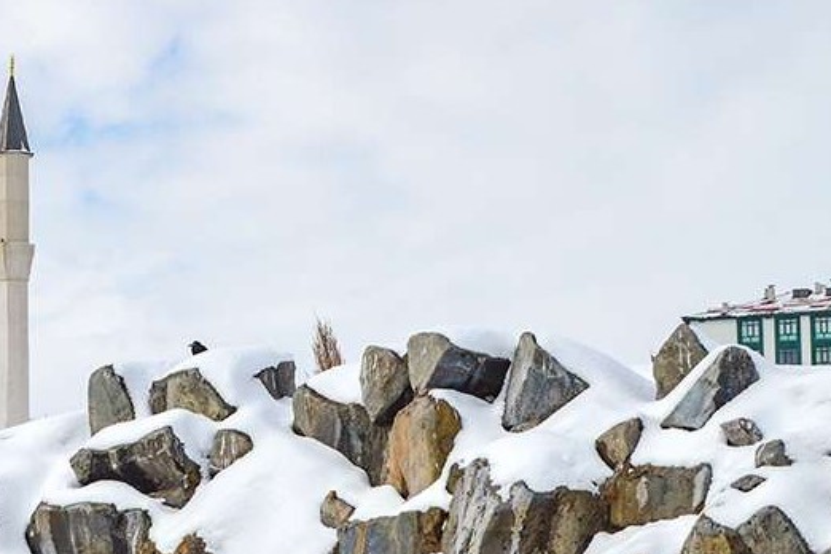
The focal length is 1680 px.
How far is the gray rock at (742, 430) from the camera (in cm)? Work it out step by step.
Opposite edges: (721, 433), (763, 433)
True span ~ 28.8 cm
Span in pixels = 763 - 721 = 42 px
Depth = focal length * true span / span in pixels = 1680 * 28.8 / 42 = 1152.0 cm
